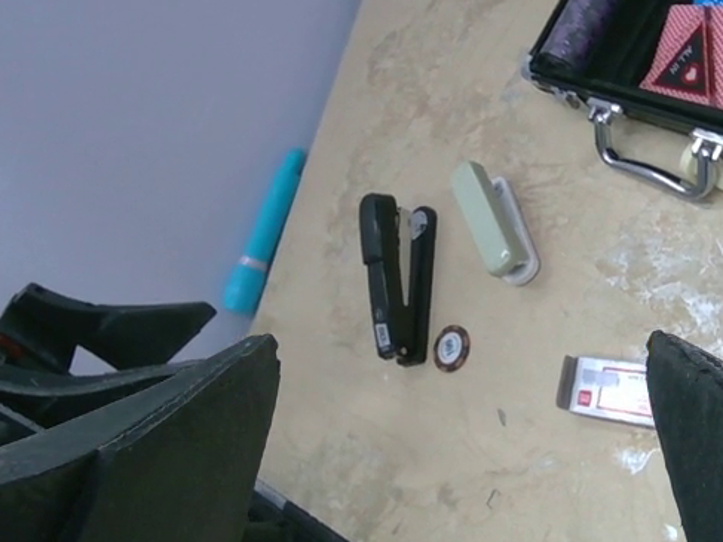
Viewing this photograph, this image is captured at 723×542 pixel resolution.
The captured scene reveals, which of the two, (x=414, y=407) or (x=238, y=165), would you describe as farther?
(x=238, y=165)

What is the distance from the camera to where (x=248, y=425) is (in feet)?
0.44

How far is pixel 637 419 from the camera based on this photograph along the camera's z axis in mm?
369

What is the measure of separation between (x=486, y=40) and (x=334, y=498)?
46.2cm

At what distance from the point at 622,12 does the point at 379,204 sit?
9.92 inches

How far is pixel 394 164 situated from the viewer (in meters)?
0.69

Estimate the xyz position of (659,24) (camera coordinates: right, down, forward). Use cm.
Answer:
(21.6, -18.0, 44.1)

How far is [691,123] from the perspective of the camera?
370 millimetres

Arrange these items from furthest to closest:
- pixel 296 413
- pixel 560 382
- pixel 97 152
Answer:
1. pixel 97 152
2. pixel 296 413
3. pixel 560 382

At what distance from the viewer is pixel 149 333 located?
1.576 ft

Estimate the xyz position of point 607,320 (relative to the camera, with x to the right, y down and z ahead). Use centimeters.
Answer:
(16.7, 3.3, 42.0)

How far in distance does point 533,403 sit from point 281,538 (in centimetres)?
28.4

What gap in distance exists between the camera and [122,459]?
8.9cm

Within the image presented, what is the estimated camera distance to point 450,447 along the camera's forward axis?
501 millimetres

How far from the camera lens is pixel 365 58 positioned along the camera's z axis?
0.82 m

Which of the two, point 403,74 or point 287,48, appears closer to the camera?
point 403,74

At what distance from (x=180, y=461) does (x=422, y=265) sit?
0.49 meters

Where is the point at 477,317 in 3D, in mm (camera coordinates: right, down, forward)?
(95, 38, 522)

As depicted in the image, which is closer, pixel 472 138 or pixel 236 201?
pixel 472 138

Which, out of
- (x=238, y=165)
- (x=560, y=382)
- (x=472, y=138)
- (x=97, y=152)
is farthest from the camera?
(x=238, y=165)

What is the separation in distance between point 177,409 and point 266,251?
772mm

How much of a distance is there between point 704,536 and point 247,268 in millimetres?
783

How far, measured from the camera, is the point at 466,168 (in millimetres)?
512
